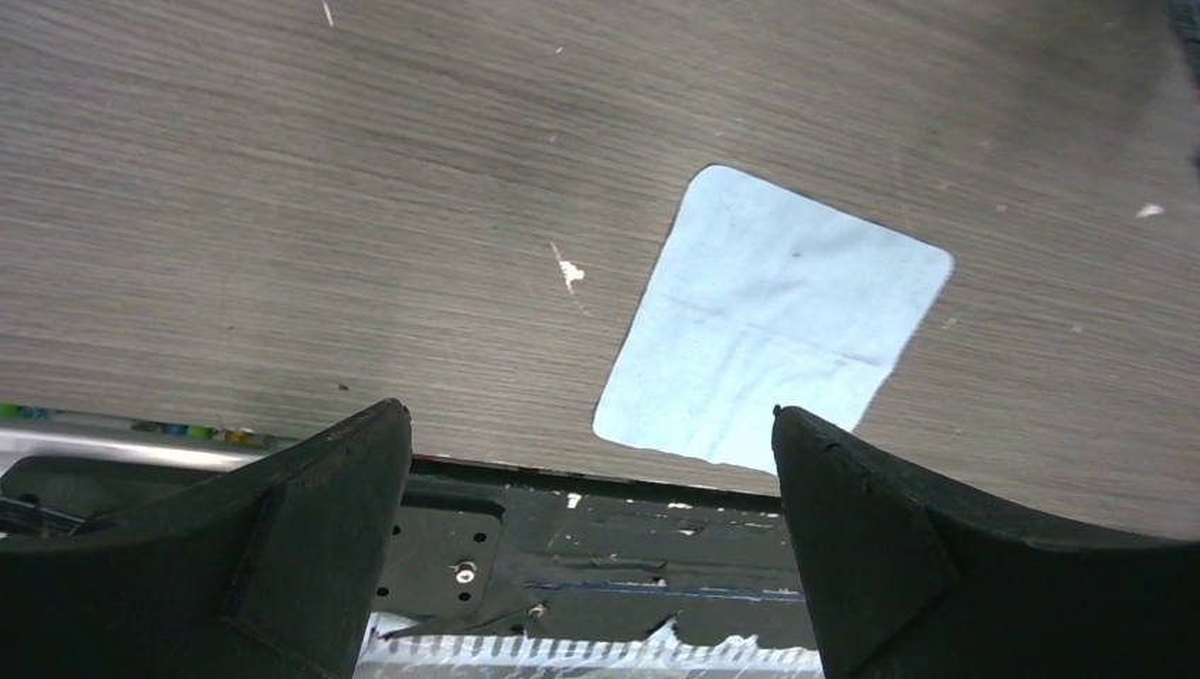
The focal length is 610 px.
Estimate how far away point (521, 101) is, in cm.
21.9
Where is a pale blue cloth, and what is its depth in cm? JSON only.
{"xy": [793, 290], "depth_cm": 27.4}
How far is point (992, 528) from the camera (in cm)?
7.1
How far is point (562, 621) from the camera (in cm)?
34.0
